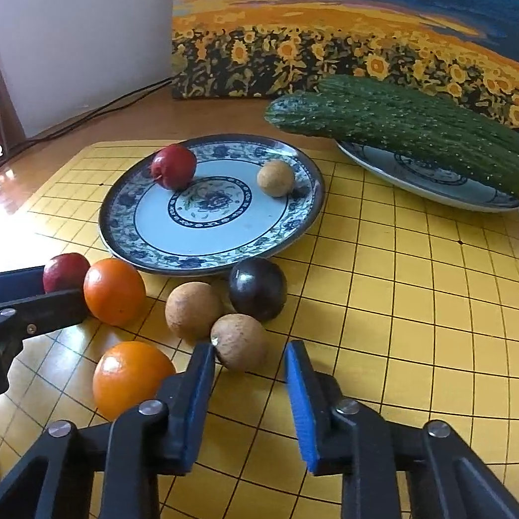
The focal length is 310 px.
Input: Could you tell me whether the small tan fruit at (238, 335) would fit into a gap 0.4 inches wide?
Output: nope
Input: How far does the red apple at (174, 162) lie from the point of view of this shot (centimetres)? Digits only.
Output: 19.2
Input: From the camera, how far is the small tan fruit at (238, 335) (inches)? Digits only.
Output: 4.5
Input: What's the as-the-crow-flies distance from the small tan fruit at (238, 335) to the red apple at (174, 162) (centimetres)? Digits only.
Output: 13.3
